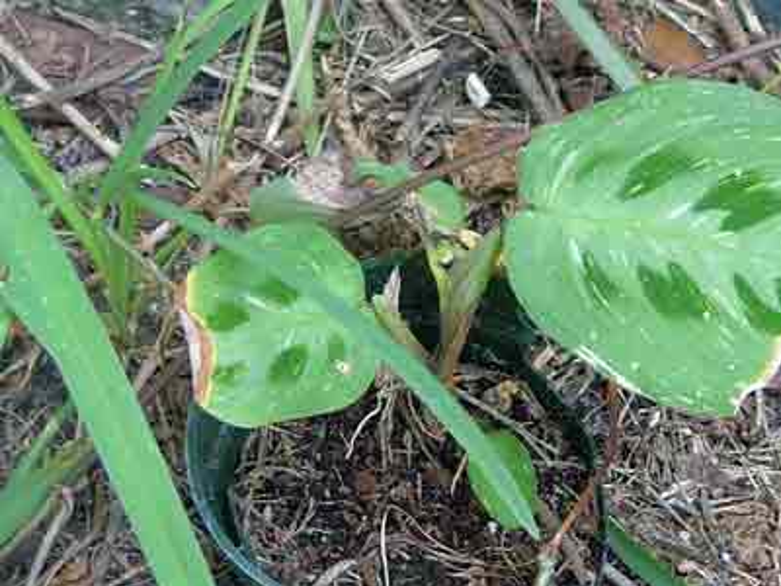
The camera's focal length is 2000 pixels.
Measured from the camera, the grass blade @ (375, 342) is 57 cm away.
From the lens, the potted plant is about 62 cm away.
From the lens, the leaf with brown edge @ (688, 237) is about 62 cm away.
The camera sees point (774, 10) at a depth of 88 cm.
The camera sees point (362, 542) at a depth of 72 cm.
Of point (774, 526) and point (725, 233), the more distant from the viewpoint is point (774, 526).
